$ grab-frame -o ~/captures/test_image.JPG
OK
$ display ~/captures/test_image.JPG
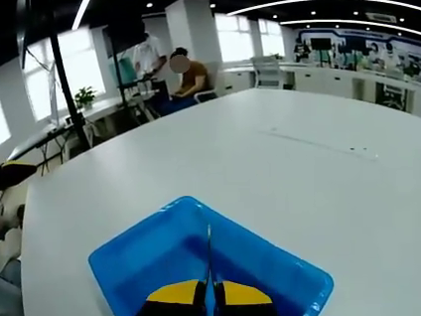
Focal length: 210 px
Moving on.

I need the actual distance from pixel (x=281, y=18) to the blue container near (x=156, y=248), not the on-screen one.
7.09 metres

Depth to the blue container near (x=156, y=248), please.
0.20 metres

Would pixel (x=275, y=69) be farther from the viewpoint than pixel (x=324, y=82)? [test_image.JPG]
yes

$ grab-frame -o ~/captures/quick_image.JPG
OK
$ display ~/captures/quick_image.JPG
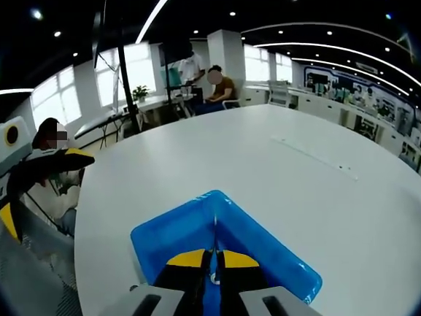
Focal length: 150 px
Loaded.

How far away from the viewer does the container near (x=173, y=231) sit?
0.17 metres

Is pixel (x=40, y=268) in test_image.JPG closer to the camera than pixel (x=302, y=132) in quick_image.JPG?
yes

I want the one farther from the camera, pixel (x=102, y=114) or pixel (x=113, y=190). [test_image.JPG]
pixel (x=102, y=114)

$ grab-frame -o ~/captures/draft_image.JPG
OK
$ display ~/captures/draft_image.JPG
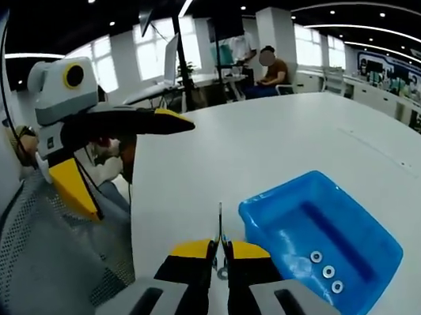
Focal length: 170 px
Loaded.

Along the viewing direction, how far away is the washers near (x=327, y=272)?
0.11 metres

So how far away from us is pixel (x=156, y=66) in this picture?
3.47 metres

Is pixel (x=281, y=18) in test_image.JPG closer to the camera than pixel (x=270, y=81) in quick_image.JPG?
no

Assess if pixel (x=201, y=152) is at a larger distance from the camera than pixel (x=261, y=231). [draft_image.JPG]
yes

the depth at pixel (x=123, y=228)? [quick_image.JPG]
0.20 metres

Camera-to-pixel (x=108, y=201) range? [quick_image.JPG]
0.26 metres

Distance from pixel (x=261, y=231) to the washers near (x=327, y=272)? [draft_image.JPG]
0.10 metres

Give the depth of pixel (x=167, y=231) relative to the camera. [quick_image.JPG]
0.17 metres

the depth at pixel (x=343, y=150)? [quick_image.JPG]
0.38 metres

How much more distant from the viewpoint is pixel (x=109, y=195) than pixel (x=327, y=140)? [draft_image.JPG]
0.31 metres

